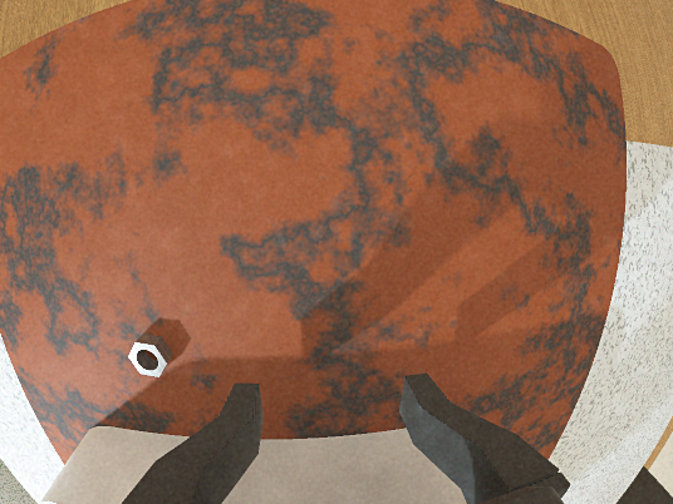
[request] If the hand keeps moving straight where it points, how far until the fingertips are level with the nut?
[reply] 16 mm.
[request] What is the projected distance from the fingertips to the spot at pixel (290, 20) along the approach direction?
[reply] 17 mm.
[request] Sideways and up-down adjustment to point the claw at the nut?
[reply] Left: 80 mm and up: 4 mm.
